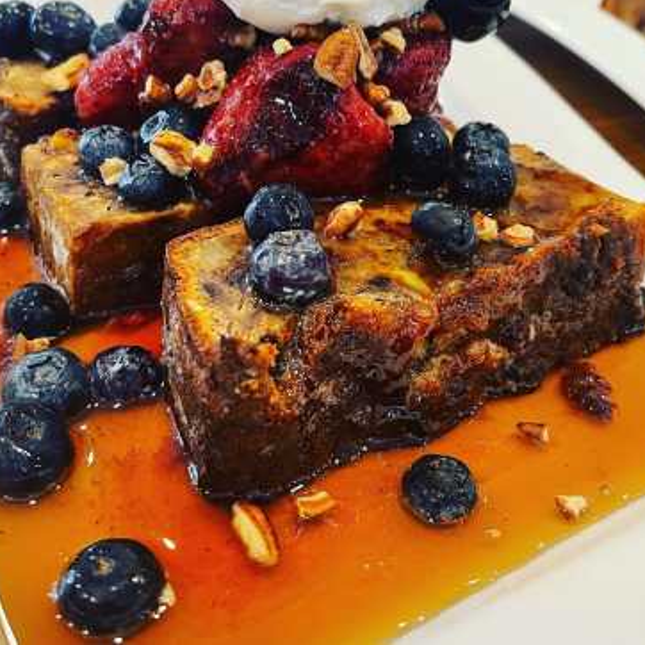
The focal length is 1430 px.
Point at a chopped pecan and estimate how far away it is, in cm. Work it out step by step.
Pixel: (255, 533)
Edge pixels: (237, 501), (273, 565)
Span in the image = sqrt((273 - 237)**2 + (565 - 501)**2) = 73 px
Physical span ~ 1.1 cm
Depth = focal length * physical span / span in the image = 1430 * 1.1 / 73 = 21.5 cm
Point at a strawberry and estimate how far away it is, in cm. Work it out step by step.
Pixel: (293, 132)
Edge pixels: (207, 127), (391, 139)
Span in the image = sqrt((391 - 207)**2 + (139 - 127)**2) = 184 px
Physical span ~ 3.1 cm
Depth = focal length * physical span / span in the image = 1430 * 3.1 / 184 = 24.1 cm
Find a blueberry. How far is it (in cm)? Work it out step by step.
Pixel: (111, 588)
Edge pixels: (59, 610), (161, 567)
Span in the image = sqrt((161 - 59)**2 + (610 - 567)**2) = 111 px
Physical span ~ 1.5 cm
Depth = focal length * physical span / span in the image = 1430 * 1.5 / 111 = 19.3 cm
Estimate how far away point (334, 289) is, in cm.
21.9
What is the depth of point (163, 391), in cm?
23.6
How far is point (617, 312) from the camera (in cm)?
24.8
